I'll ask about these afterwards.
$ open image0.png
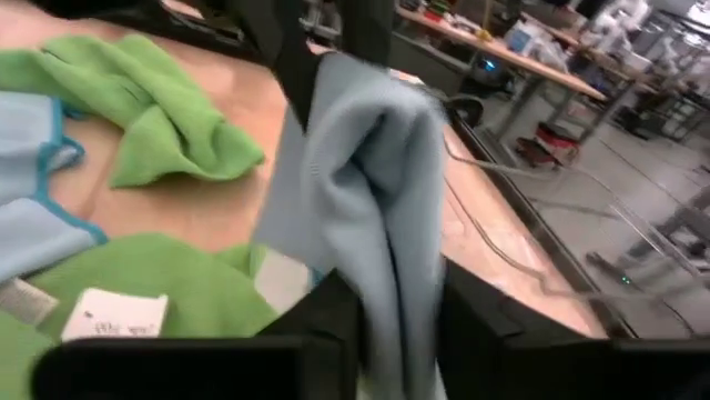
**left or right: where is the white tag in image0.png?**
left

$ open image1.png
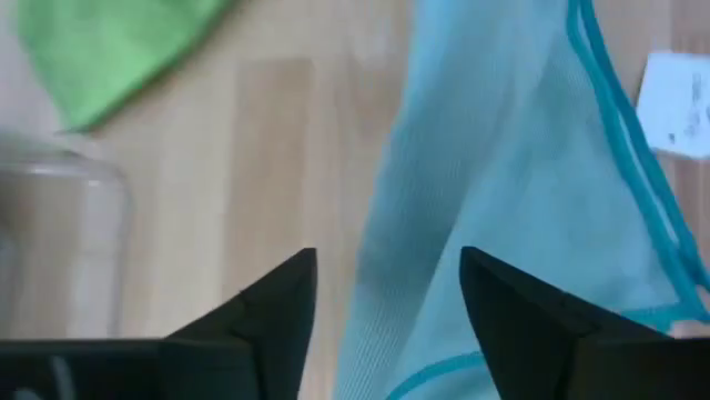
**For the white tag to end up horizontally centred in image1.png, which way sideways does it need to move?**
left

